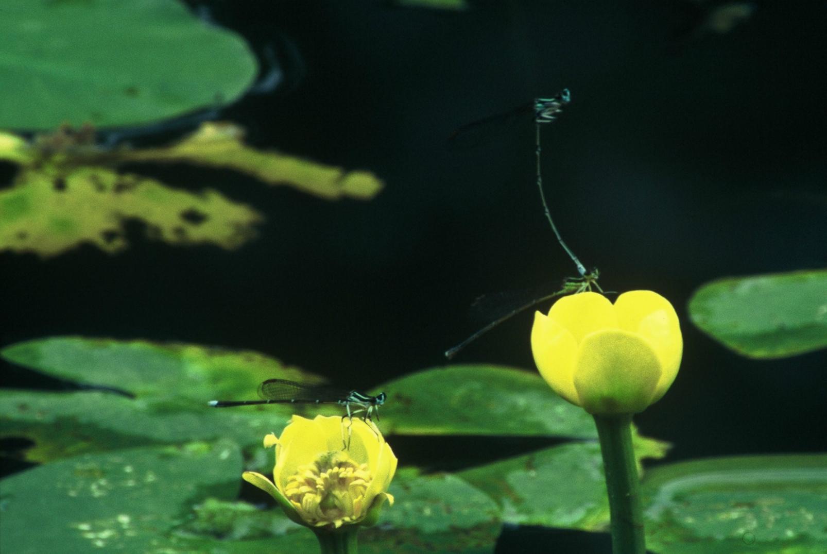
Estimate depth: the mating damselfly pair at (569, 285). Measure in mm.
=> 308 mm
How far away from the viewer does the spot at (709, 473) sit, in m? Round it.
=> 0.36 m
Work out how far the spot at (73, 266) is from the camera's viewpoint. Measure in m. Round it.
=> 0.46 m
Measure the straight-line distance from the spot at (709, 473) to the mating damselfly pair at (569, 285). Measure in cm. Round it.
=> 8 cm
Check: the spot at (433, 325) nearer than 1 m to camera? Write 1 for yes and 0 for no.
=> 1
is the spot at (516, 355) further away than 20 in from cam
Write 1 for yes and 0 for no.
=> 0
